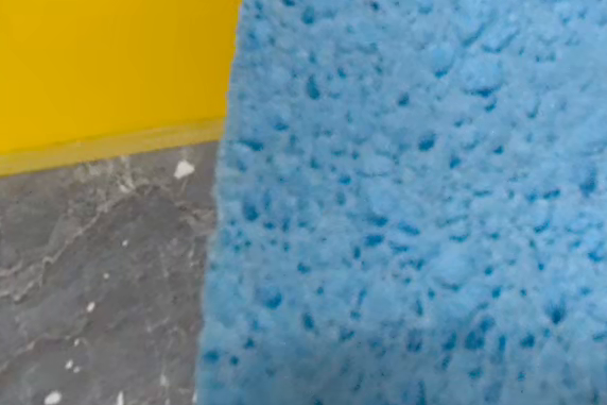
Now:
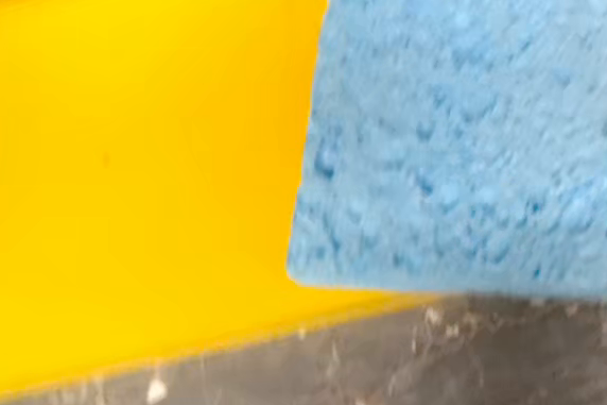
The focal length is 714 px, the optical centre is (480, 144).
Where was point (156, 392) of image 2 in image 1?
[184, 170]
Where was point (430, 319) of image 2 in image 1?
hidden
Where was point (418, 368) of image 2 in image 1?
hidden
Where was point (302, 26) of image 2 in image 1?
out of view
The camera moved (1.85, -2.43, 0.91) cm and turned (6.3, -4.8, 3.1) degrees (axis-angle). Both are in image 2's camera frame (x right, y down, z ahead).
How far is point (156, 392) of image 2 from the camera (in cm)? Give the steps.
In image 1: (184, 170)
Lens distortion: small, but non-square pixels can throw off triangulation
Estimated depth ≈ 15.9 cm
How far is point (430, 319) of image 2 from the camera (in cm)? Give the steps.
In image 1: hidden, so can't triangulate
Estimated depth ≈ 16.1 cm
